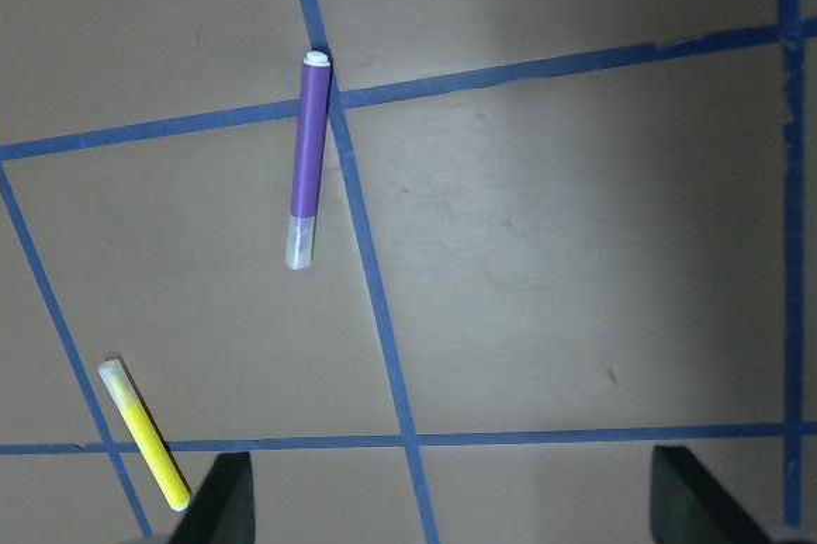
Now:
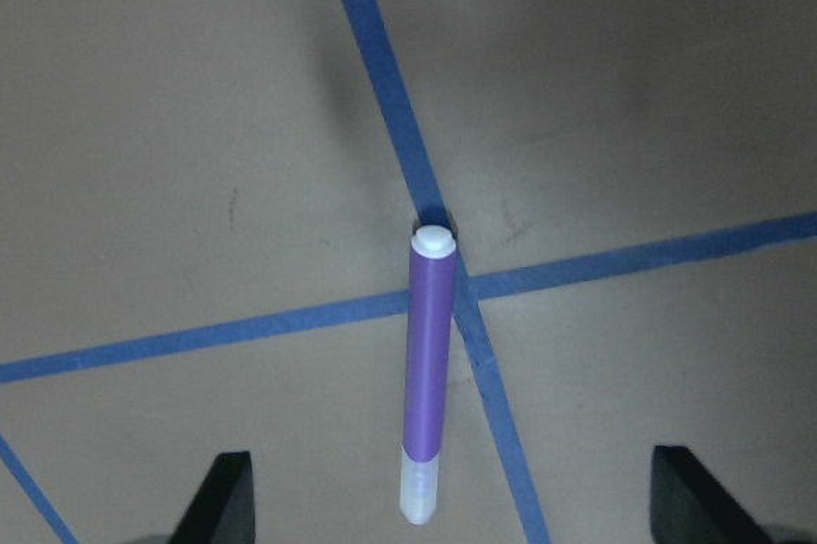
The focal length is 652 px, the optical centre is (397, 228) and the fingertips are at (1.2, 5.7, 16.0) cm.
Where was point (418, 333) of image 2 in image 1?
[302, 119]
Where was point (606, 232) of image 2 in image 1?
[421, 66]
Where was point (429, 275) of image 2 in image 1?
[310, 77]
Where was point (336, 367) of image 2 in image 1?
[252, 154]
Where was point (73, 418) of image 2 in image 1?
[71, 188]
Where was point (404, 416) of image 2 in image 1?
[292, 188]
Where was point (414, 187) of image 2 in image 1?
[309, 27]
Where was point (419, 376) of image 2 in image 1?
[301, 150]
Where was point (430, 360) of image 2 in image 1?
[309, 138]
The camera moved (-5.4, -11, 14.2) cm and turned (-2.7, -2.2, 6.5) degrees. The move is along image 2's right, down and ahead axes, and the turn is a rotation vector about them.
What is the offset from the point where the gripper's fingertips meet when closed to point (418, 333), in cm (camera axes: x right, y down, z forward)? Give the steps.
Same point in image 1: (302, 119)
Lens distortion: small
Corrected for the turn = (302, 119) rotated by (2.7, 2.2, -6.5) degrees = (313, 98)
Disparity in y = 98 − 333 = -235 px
Pixels from centre = 98 − 228 = -130 px
Depth = (focal length × move down − pixels from centre × move ahead) ÷ disparity = (652 × (-11) − (-130) × 14.2) ÷ (-235) = (-7172 − (-1846)) ÷ (-235) = -5326 ÷ (-235) = 22.7 cm
Right of the camera = (x − centre x) × depth ÷ focal length = (418 − 397) × 22.7 ÷ 652 = 0.7 cm
Down from the camera = (y − centre y) × depth ÷ focal length = (333 − 228) × 22.7 ÷ 652 = 3.7 cm
From the fingertips = (right, down, depth) − fingertips = (0.7, 3.7, 22.7) − (1.2, 5.7, 16.0) = (-0.5, -2.0, 6.7) cm
Is that point where the fingertips would close? no
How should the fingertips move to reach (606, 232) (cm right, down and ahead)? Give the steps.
Same point in image 1: (421, 66)
Lens distortion: small
Corrected for the turn = (421, 66) rotated by (2.7, 2.2, -6.5) degrees = (426, 30)
Disparity in y = 30 − 232 = -202 px
Pixels from centre = 30 − 228 = -198 px
Depth = (focal length × move down − pixels from centre × move ahead) ÷ disparity = (652 × (-11) − (-198) × 14.2) ÷ (-202) = (-7172 − (-2811.6)) ÷ (-202) = -4360.4 ÷ (-202) = 21.6 cm
Right of the camera = (x − centre x) × depth ÷ focal length = (606 − 397) × 21.6 ÷ 652 = 6.9 cm
Down from the camera = (y − centre y) × depth ÷ focal length = (232 − 228) × 21.6 ÷ 652 = 0.1 cm
From the fingertips = (right, down, depth) − fingertips = (6.9, 0.1, 21.6) − (1.2, 5.7, 16.0) = (5.7, -5.6, 5.6) cm
Is that point where the fingertips would close? no
